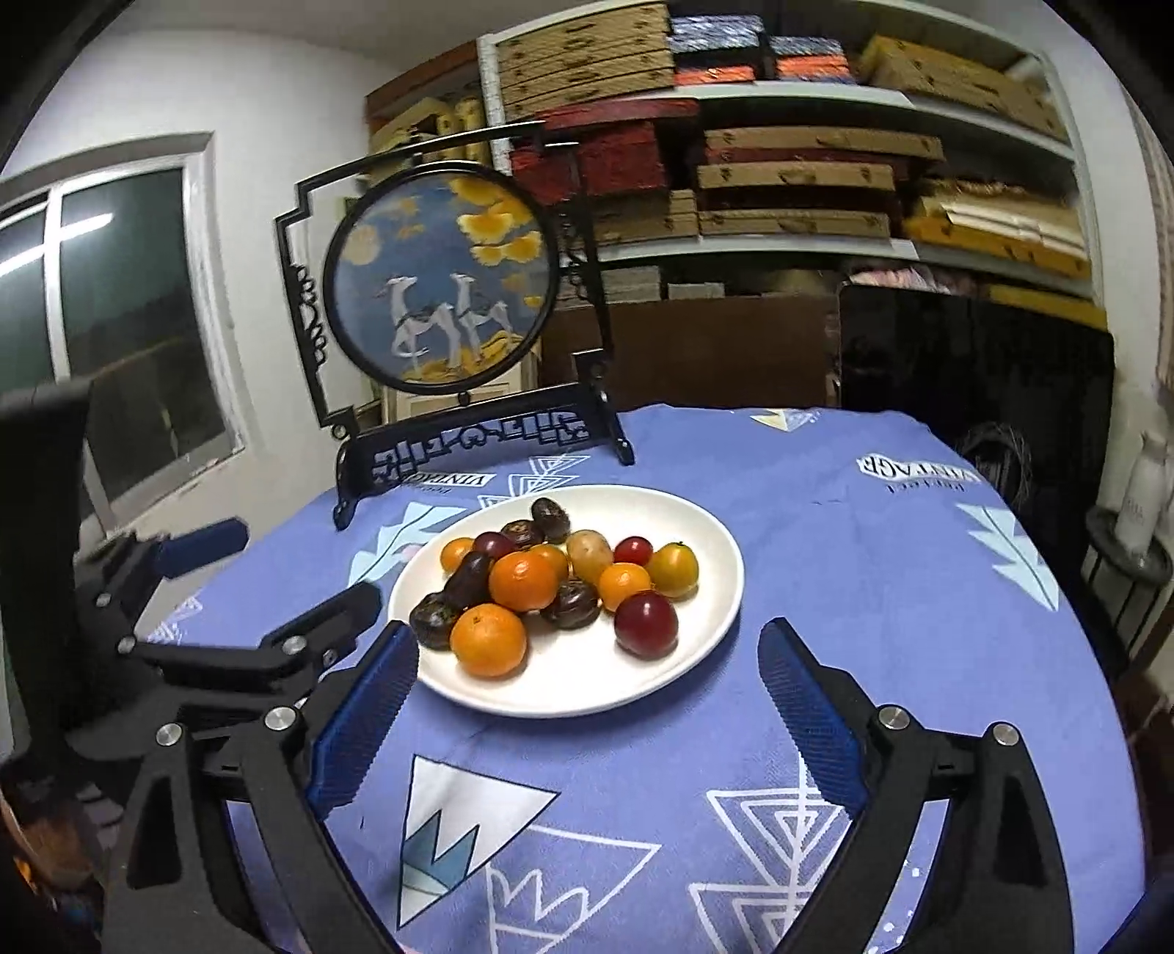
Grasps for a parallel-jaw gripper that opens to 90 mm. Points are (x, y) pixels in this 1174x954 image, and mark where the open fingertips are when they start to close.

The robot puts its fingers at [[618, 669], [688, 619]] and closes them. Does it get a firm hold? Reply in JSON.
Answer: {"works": true}

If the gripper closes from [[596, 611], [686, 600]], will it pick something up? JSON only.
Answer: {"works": false, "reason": "slips"}

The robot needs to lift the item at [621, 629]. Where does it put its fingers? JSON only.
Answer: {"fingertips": [[599, 643], [694, 633]]}

